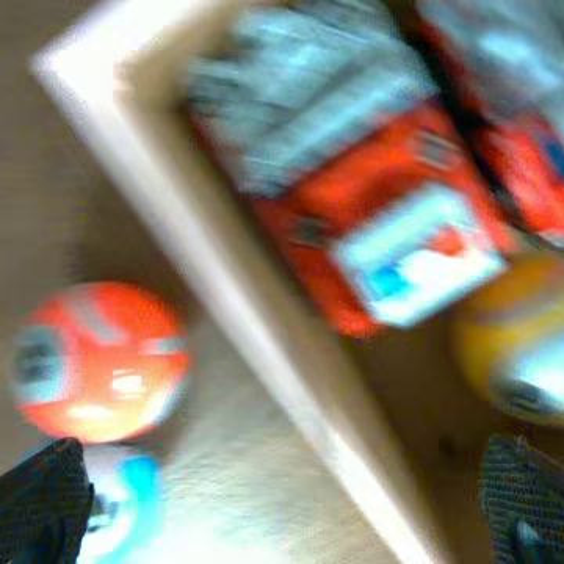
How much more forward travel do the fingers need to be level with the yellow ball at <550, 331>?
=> roughly 63 mm
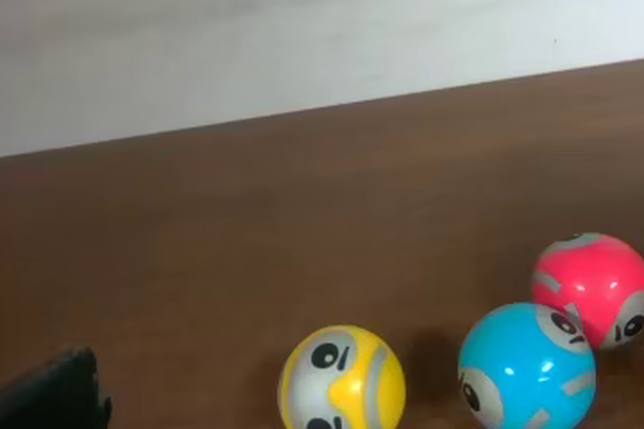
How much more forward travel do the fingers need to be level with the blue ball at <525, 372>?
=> roughly 102 mm
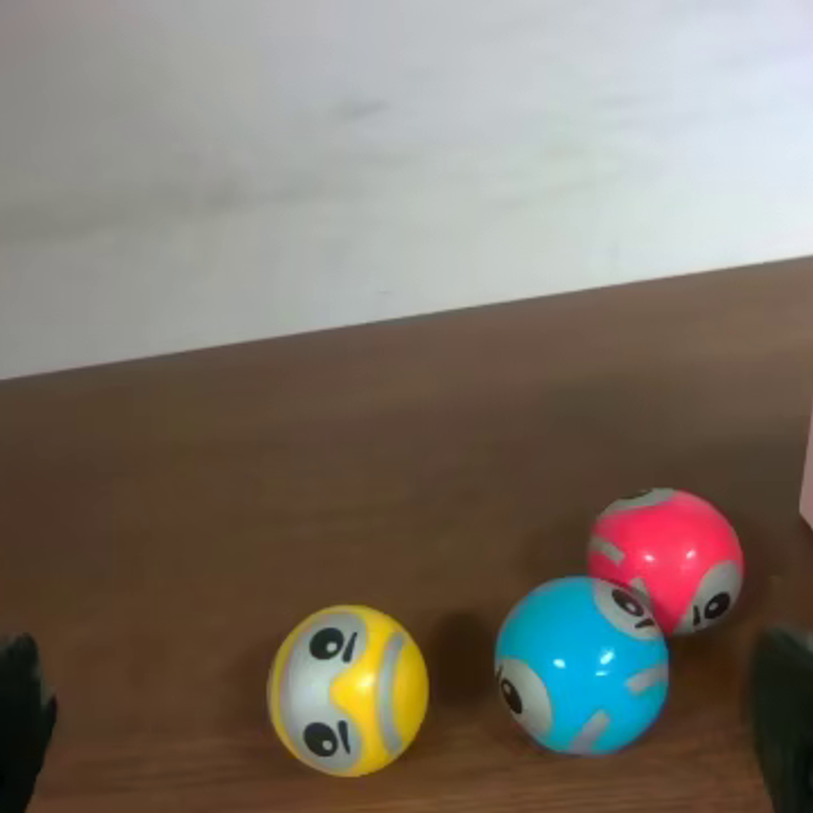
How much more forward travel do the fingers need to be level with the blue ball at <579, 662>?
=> roughly 103 mm
